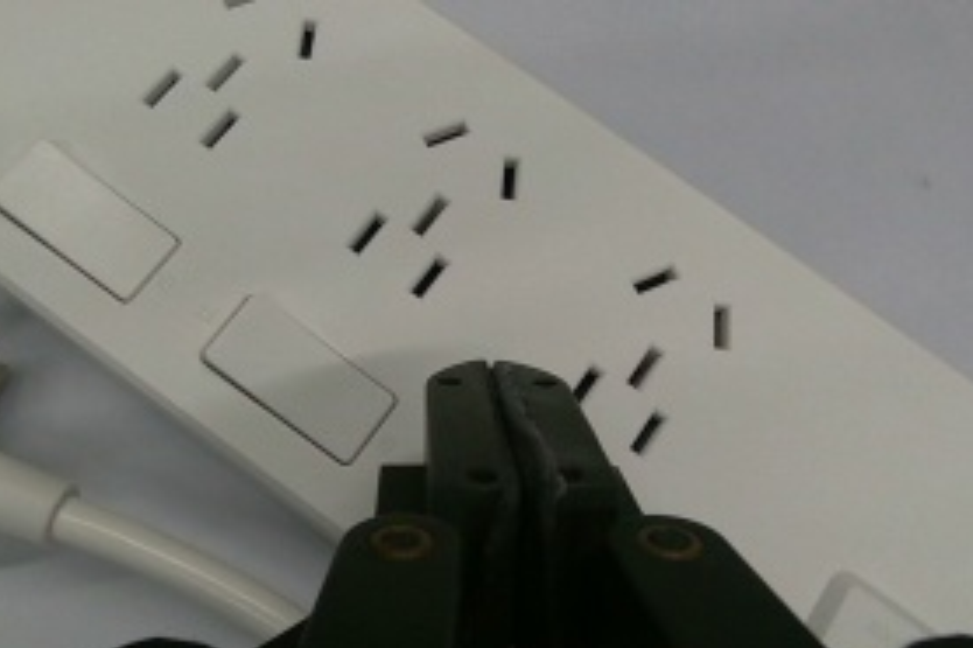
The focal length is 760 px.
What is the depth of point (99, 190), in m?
0.12
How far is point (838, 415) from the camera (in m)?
0.13
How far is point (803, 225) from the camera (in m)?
0.16
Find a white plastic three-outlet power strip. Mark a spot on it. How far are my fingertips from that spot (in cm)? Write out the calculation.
Where the fingertips would meet: pixel (502, 471), depth ≈ 11.4 cm
White plastic three-outlet power strip: pixel (285, 197), depth ≈ 12.6 cm
Forward = object depth − fingertip depth = 12.6 − 11.4 = 1.2 cm
Right of the fingertips ≈ -3.5 cm
Down from the fingertips ≈ -4.5 cm
Straight-line distance = √(forward² + right² + down²) = √(1.2² + (-3.5)² + (-4.5)²) = 5.8 cm
